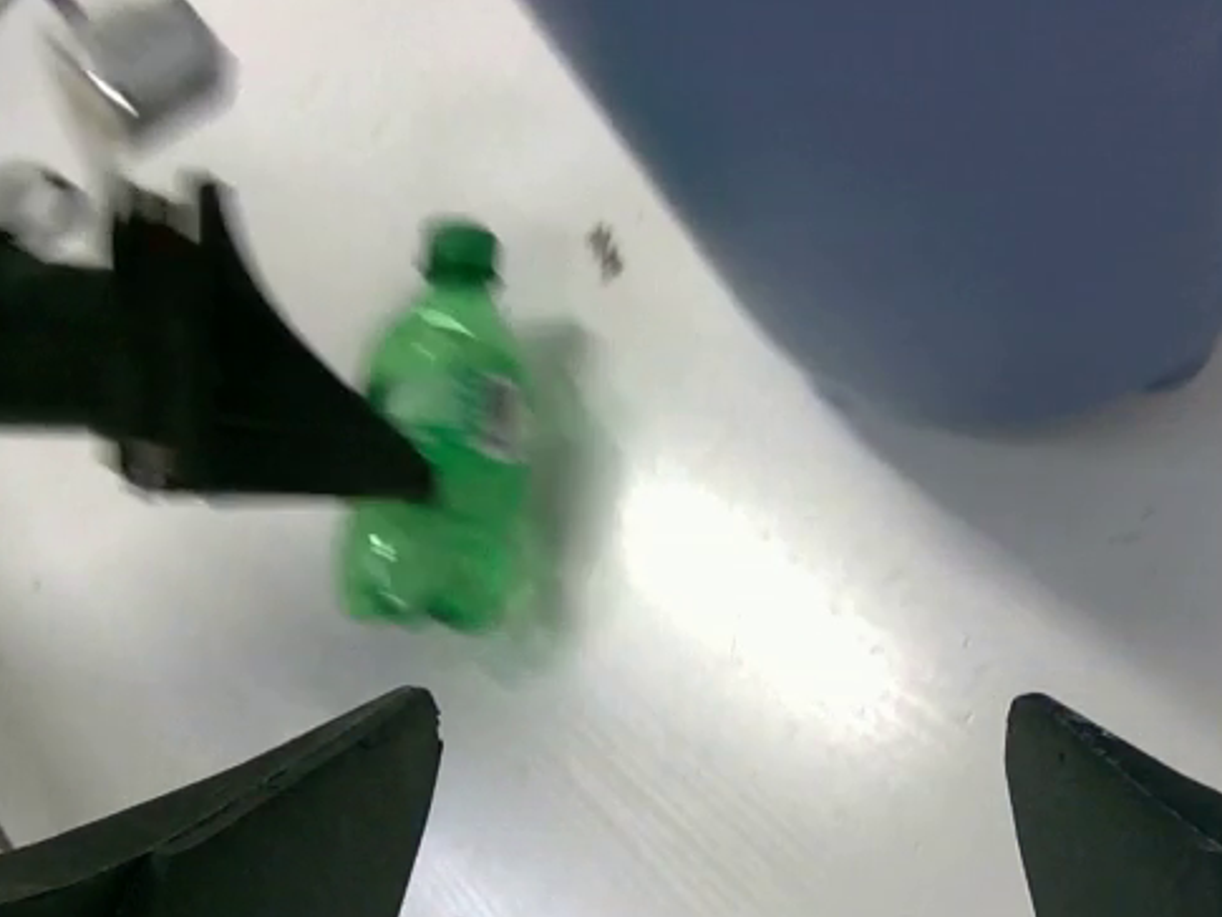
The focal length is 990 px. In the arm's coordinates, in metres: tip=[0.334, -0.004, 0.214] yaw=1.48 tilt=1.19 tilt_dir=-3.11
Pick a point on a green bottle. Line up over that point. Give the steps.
Green bottle: at (444, 482)
Where the gripper would land: (907, 817)
Gap right in the image ≈ -0.152 m
Gap up in the image ≈ 0.114 m
Image right, in the arm's axes = (cos(yaw), sin(yaw)) = (cos(1.48), sin(1.48)) = (0.091, 0.996)
Image up, in the arm's axes = (-sin(yaw), cos(yaw)) = (-0.996, 0.091)
Move = gap right · image right + gap up · image up = -0.152 · (0.091, 0.996) + 0.114 · (-0.996, 0.091) = (-0.127, -0.141) m
New position = tip + move = (0.334, -0.004) + (-0.127, -0.141) = (0.207, -0.145) m
Length of the move = √((-0.127)² + (-0.141)²) = 0.190 m
Lined up before moving (within 0.02 m)? 0.190 ≥ 0.02, so no
